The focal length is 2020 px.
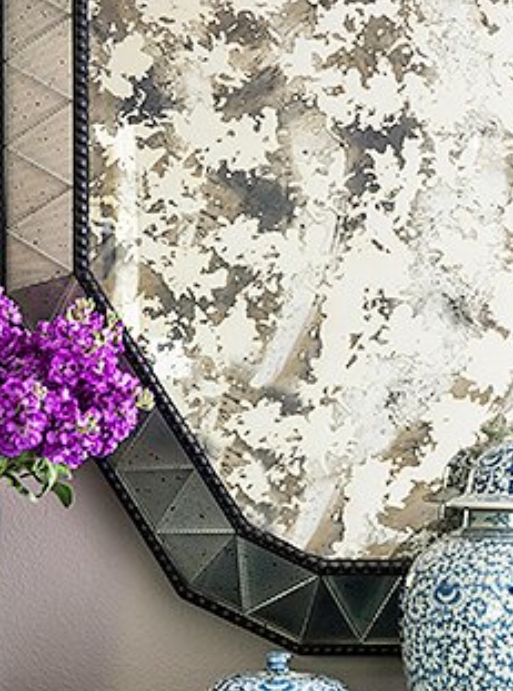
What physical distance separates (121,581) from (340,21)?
2.18 ft

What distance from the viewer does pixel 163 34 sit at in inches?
88.7

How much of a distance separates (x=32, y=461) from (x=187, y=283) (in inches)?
12.4

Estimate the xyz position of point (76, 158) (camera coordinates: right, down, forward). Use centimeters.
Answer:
(-20, -20, 224)

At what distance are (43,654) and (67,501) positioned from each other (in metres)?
0.26

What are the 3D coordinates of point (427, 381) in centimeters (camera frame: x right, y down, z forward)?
(19, 4, 223)

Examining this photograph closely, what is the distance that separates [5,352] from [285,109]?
467 millimetres

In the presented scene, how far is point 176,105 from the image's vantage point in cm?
225

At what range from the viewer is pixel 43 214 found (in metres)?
2.24

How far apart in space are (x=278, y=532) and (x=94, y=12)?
0.61 metres

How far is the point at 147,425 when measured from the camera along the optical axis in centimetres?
222

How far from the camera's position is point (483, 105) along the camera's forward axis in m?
2.26

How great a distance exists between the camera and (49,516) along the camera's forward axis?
2.26 m

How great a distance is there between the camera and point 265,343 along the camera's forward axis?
2.23m

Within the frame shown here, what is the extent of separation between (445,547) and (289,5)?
0.65 m

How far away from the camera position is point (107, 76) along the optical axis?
2.25 meters

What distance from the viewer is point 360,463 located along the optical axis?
2.23 metres

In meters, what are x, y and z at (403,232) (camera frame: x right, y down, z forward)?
(0.16, -0.12, 2.24)
